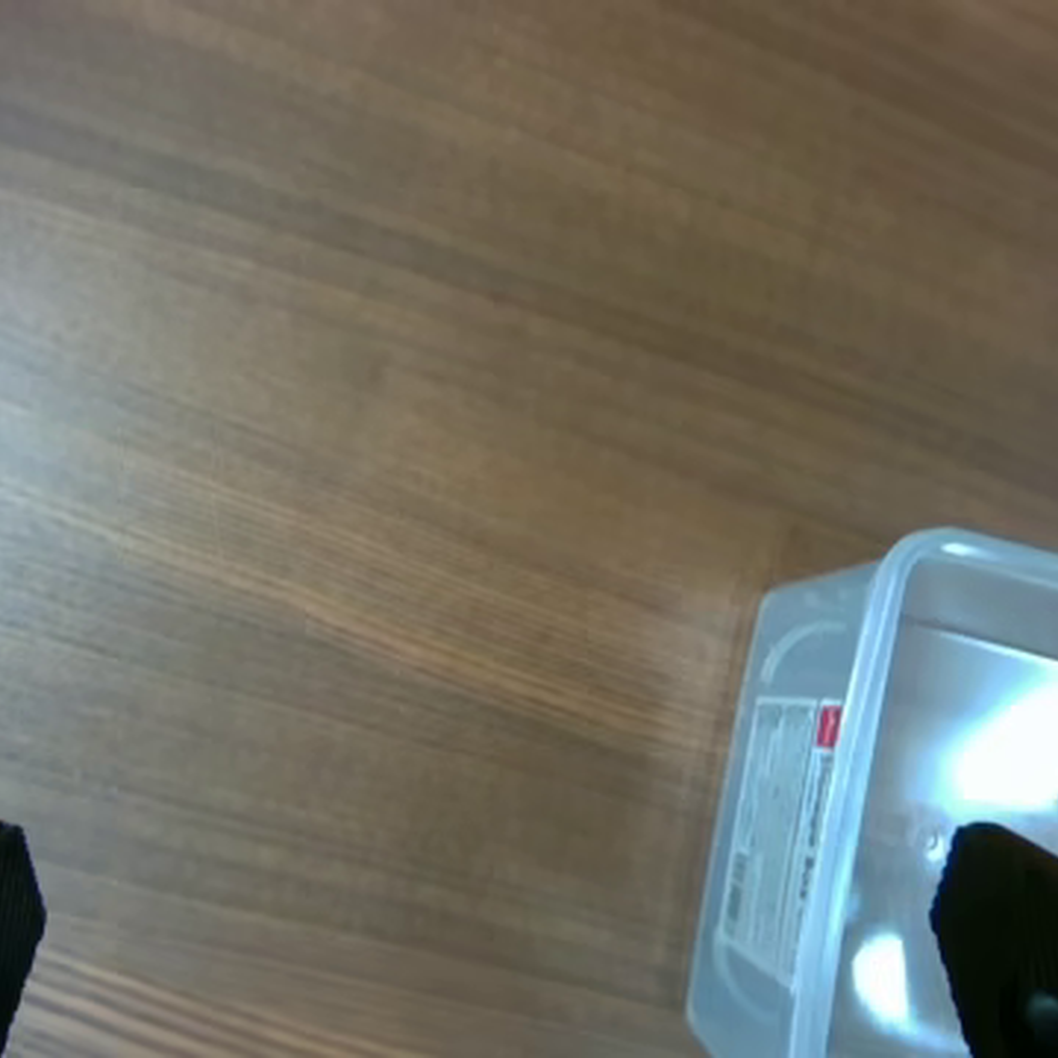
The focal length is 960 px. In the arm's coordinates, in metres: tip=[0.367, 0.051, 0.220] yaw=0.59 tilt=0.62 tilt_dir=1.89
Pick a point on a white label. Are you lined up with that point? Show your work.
White label: at (797, 721)
Where the gripper would land if lowered vertically: (362, 721)
Gap right in the image ≈ 0.126 m
Gap up in the image ≈ 0.003 m
Image right, in the arm's axes = (cos(yaw), sin(yaw)) = (cos(0.59), sin(0.59)) = (0.831, 0.556)
Image up, in the arm's axes = (-sin(yaw), cos(yaw)) = (-0.556, 0.831)
Move = gap right × image right + gap up × image up = 0.126 × (0.831, 0.556) + 0.003 × (-0.556, 0.831) = (0.103, 0.073) m
Goal = tip + move = (0.367, 0.051) + (0.103, 0.073) = (0.470, 0.124) m
Length of the move = √(0.103² + 0.073²) = 0.126 m
Lined up (within 0.02 m)? 0.126 ≥ 0.02, so no
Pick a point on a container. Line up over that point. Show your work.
Container: at (1006, 686)
Where the gripper would land if lowered vertically: (362, 721)
Gap right in the image ≈ 0.249 m
Gap up in the image ≈ 0.013 m
Image right, in the arm's axes = (cos(yaw), sin(yaw)) = (cos(0.59), sin(0.59)) = (0.831, 0.556)
Image up, in the arm's axes = (-sin(yaw), cos(yaw)) = (-0.556, 0.831)
Move = gap right × image right + gap up × image up = 0.249 × (0.831, 0.556) + 0.013 × (-0.556, 0.831) = (0.200, 0.149) m
Goal = tip + move = (0.367, 0.051) + (0.200, 0.149) = (0.567, 0.200) m
Length of the move = √(0.200² + 0.149²) = 0.249 m
Lined up to begin with (within 0.02 m)? 0.249 ≥ 0.02, so no
